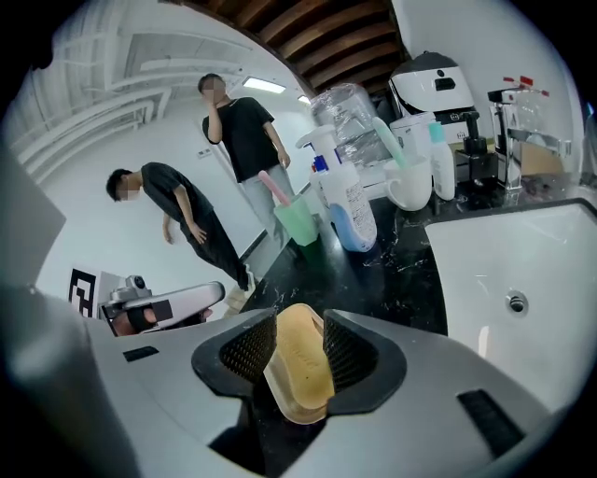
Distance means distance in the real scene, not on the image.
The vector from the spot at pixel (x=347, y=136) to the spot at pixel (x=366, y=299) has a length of 120.8 cm.
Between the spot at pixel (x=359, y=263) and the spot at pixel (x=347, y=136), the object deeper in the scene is the spot at pixel (x=347, y=136).
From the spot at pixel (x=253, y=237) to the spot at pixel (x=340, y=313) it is 215.2 cm.
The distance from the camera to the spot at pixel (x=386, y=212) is 23.4 cm.
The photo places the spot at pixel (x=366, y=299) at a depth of 13.8 cm.
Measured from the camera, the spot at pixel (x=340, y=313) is 9.5 cm away.
